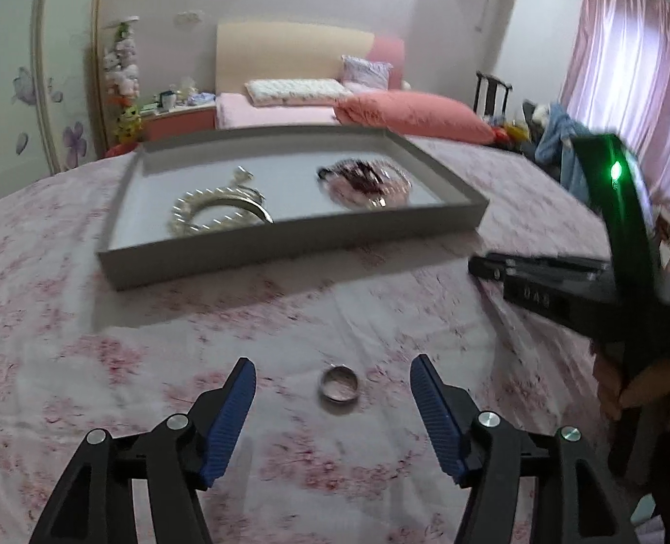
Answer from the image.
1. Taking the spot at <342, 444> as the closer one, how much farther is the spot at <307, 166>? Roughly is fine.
Approximately 200 mm.
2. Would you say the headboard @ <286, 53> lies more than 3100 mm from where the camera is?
no
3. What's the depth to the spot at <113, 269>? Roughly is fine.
152 mm or so.
